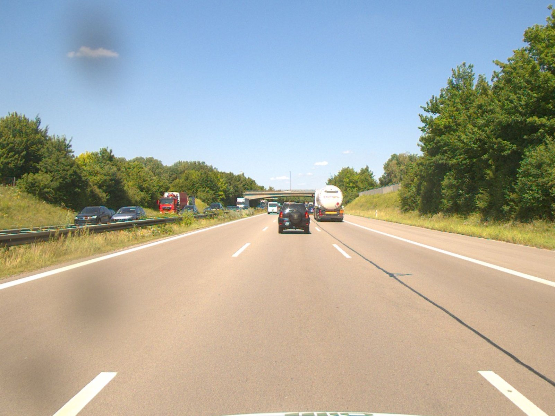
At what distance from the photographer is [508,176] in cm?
3519

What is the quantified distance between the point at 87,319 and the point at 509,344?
5.31m

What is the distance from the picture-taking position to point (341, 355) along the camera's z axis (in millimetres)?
5792

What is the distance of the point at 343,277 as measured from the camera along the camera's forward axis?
12.0m

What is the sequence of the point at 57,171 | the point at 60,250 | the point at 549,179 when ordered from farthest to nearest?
the point at 57,171, the point at 549,179, the point at 60,250

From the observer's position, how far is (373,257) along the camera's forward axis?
674 inches

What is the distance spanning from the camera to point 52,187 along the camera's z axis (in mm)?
73607

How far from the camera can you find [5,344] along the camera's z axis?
6255 mm

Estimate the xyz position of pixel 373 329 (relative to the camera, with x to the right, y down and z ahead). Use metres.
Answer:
(1.21, 1.47, 7.02)

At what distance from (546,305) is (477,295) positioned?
120 cm

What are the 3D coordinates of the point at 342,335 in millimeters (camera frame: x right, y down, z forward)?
(777, 1452, 6663)

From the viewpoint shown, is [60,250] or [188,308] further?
[60,250]

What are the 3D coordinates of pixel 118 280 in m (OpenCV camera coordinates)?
(-3.23, 1.40, 11.53)

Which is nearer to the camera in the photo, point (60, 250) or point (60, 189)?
point (60, 250)

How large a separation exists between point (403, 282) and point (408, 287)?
0.82 metres

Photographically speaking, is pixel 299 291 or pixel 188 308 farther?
pixel 299 291

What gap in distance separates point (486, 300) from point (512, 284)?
2350 millimetres

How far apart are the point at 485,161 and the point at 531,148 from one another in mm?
9349

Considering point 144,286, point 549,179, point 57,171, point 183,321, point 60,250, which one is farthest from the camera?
point 57,171

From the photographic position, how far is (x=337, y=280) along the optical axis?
38.1 ft

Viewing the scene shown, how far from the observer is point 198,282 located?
37.0 ft

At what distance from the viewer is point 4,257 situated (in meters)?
13.7

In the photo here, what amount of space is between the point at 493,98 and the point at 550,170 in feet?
22.0
